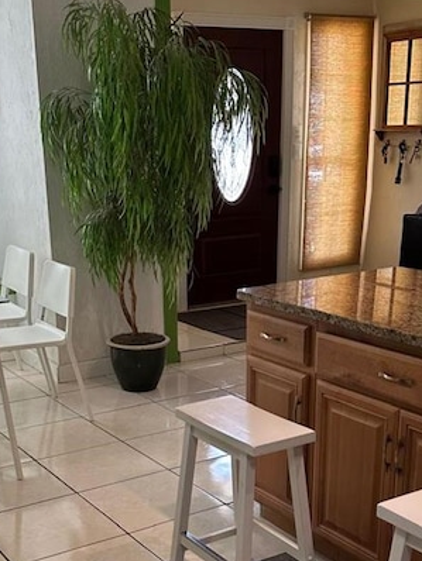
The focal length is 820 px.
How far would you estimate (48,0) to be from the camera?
446cm

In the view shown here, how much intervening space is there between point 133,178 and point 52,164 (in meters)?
0.61

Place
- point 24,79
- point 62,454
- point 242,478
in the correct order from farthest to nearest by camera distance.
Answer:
point 24,79
point 62,454
point 242,478

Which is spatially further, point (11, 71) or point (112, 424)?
point (11, 71)

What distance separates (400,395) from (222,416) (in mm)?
513

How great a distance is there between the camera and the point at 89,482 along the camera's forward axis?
3310 millimetres

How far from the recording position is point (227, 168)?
21.4 ft

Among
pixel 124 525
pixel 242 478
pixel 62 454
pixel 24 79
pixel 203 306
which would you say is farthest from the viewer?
pixel 203 306

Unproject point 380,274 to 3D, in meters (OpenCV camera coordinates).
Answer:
(0.60, -0.02, 2.99)

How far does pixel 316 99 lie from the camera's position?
6.91 metres

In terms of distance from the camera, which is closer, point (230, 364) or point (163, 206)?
point (163, 206)

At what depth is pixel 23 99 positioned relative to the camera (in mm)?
4733

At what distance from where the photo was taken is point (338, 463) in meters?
2.48

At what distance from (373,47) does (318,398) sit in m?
5.22

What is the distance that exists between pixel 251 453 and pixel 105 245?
227cm

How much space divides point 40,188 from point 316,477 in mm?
2664

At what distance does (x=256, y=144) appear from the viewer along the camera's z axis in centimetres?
661

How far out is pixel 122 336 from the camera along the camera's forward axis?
460cm

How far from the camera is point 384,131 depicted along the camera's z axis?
7.06 m

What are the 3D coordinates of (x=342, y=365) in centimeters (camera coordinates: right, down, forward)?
(39, 25, 243)

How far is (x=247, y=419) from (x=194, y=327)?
3.54 m

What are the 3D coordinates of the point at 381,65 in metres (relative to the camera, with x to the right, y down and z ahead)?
(1.38, -1.71, 7.08)

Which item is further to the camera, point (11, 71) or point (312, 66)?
point (312, 66)
